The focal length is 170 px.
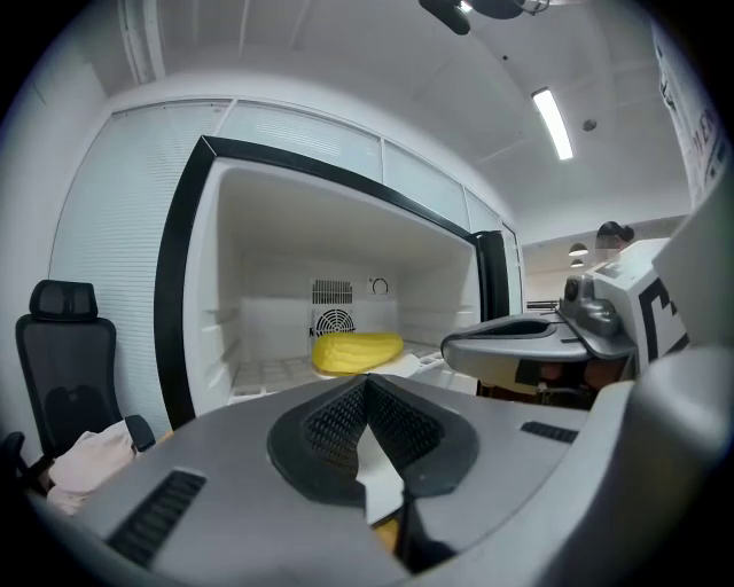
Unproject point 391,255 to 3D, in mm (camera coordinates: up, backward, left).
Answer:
(66, -309, -44)

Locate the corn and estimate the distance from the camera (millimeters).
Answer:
(357, 350), 186 millimeters

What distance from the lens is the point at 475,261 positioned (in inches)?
10.78

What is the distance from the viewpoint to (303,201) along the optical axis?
0.138 meters

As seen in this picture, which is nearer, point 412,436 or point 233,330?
point 412,436

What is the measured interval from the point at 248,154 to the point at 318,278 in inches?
9.66

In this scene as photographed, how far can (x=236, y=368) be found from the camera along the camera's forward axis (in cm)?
18.2

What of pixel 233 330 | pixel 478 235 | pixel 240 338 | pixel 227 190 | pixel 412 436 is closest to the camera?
pixel 412 436

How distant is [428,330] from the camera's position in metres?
0.349

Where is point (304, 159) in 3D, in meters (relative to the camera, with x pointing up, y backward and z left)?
(0.106, -0.115, 0.050)

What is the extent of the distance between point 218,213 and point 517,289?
12.582ft

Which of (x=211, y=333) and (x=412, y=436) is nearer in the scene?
(x=412, y=436)

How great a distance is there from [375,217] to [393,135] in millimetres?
1599

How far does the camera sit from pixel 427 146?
1.379 meters

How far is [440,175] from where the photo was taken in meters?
1.428

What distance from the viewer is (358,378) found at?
0.324 feet

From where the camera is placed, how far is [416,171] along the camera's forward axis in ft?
4.100

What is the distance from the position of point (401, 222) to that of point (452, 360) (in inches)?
5.97
